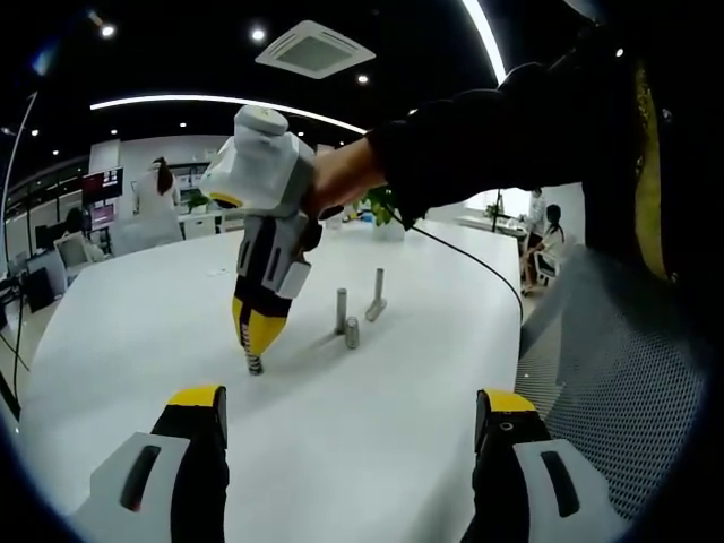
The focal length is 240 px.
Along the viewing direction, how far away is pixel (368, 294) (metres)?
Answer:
0.419 metres
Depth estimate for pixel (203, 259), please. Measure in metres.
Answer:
0.593 metres
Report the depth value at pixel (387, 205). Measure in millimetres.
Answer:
866 millimetres
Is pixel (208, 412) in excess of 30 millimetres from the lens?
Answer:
yes
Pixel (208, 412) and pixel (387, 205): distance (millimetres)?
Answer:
885 millimetres
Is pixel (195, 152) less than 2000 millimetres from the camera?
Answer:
no
